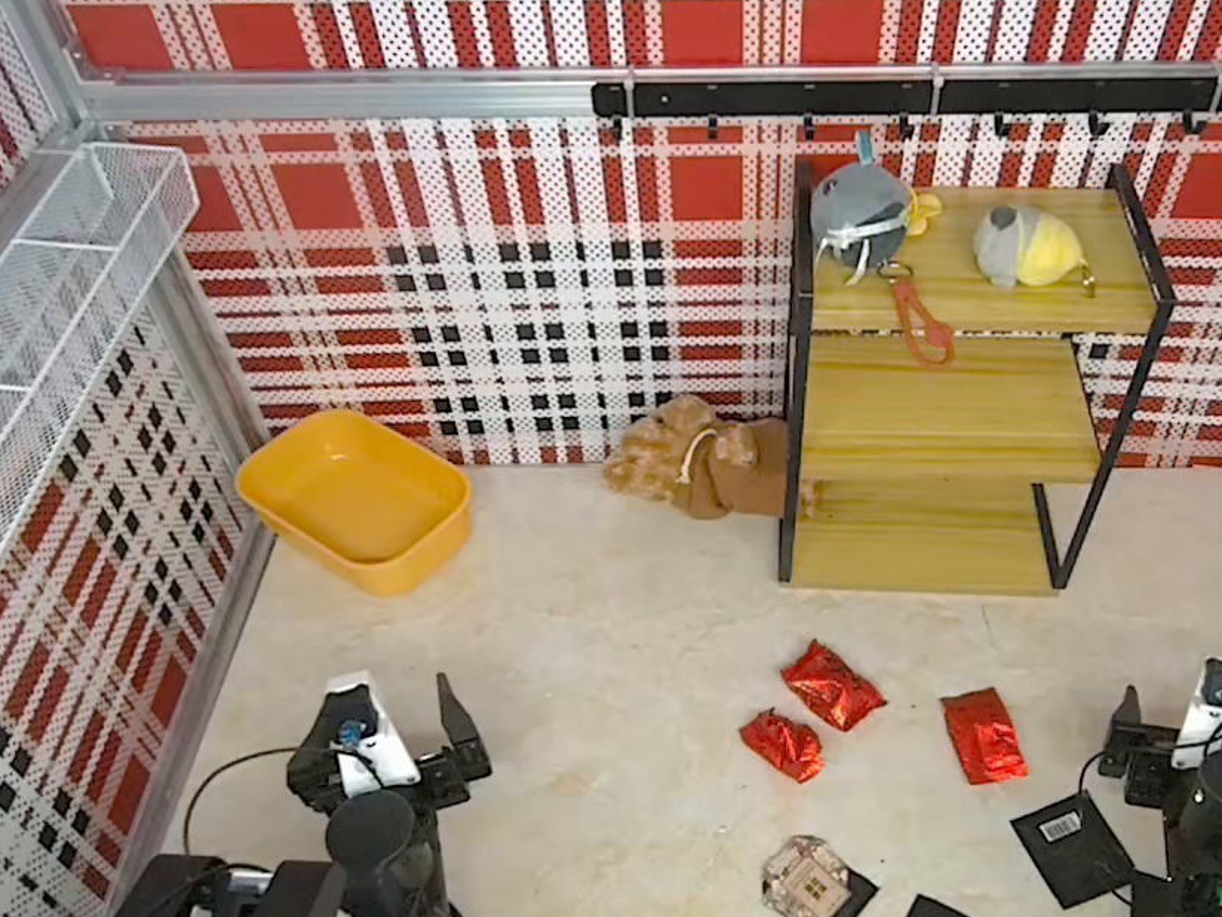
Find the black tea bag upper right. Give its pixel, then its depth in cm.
(1071, 842), 94.8 cm
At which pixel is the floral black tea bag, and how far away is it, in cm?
(811, 886), 91.9 cm
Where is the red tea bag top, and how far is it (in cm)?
(823, 681), 103.2 cm
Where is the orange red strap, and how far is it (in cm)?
(932, 340), 86.5 cm
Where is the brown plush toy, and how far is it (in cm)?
(714, 468), 110.9 cm
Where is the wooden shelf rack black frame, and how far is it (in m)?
(970, 431), 1.027 m
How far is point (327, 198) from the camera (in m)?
1.014
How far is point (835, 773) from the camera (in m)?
1.000
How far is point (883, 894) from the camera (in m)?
0.927
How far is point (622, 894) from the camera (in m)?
0.920
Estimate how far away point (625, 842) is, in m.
0.955
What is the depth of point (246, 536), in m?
1.256
